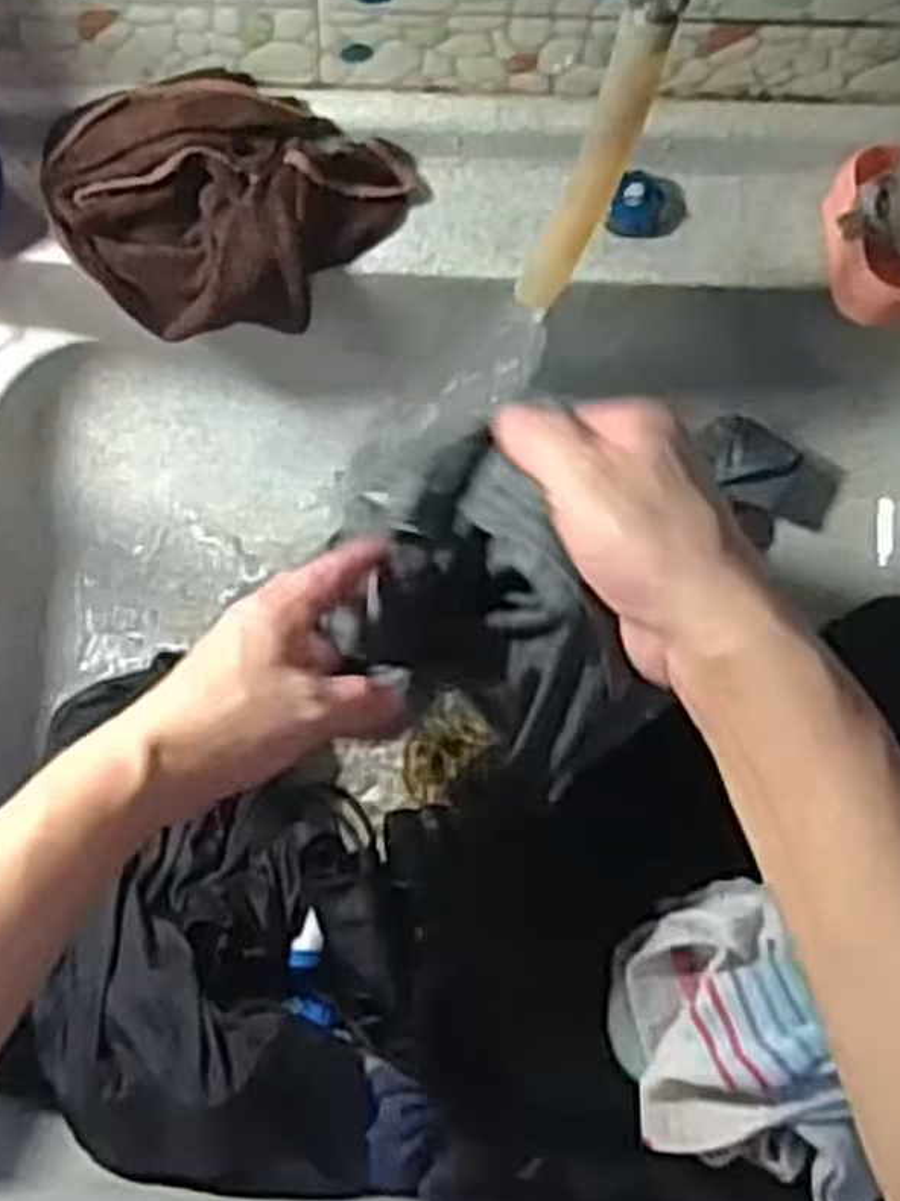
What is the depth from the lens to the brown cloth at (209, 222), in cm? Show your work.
Edge pixels: (40, 191), (425, 191)
Physical size across the view ≈ 19.9 cm
Apparent size = 425 - 40 = 385 px
Focal length ≈ 1210 px
Depth = focal length * physical size / apparent size = 1210 * 19.9 / 385 = 62.5 cm
